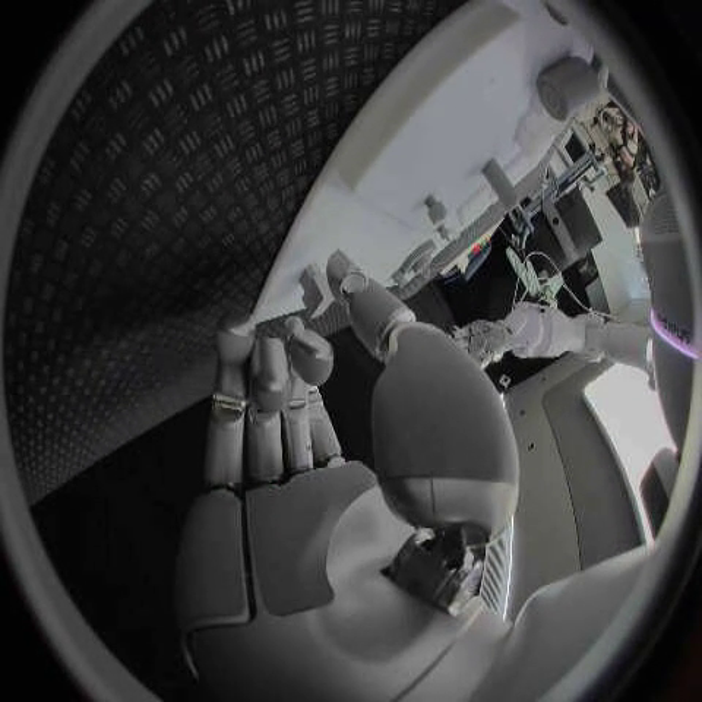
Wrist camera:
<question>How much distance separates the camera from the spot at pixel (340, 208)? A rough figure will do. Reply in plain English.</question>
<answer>The camera is 0.10 metres from the spot at pixel (340, 208).</answer>
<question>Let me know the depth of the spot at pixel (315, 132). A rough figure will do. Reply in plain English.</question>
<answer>Looks like 0.06 metres.</answer>
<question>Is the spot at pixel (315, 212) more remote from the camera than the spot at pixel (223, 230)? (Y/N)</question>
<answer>Y</answer>
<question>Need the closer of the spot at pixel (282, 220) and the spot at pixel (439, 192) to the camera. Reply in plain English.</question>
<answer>Looks like the spot at pixel (282, 220).</answer>
